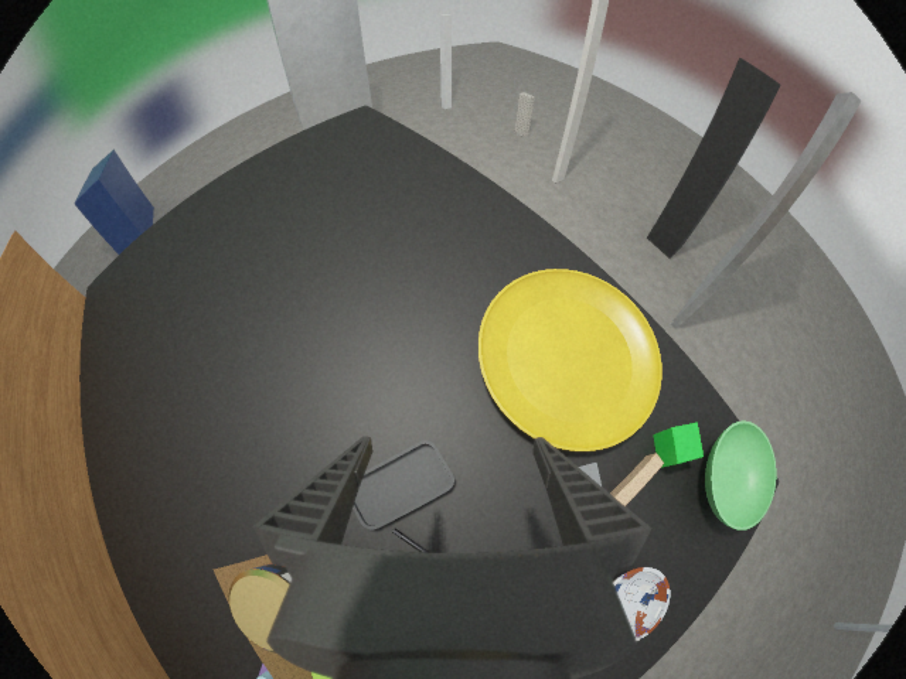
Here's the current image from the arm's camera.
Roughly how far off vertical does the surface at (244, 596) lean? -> approximately 90 deg
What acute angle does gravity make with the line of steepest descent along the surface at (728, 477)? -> approximately 90 deg
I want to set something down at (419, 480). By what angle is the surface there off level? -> approximately 0 deg
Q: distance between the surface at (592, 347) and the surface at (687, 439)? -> approximately 0.15 m
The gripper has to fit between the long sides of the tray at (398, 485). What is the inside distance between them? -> approximately 0.05 m
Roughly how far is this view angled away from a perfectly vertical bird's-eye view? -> approximately 26 deg
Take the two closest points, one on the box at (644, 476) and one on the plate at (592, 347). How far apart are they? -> approximately 0.03 m
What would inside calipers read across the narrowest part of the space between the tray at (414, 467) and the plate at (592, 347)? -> approximately 0.07 m
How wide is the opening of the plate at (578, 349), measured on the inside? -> approximately 0.21 m
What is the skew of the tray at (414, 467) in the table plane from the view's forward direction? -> approximately 59 deg
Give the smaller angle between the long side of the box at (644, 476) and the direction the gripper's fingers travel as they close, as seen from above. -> approximately 35 deg
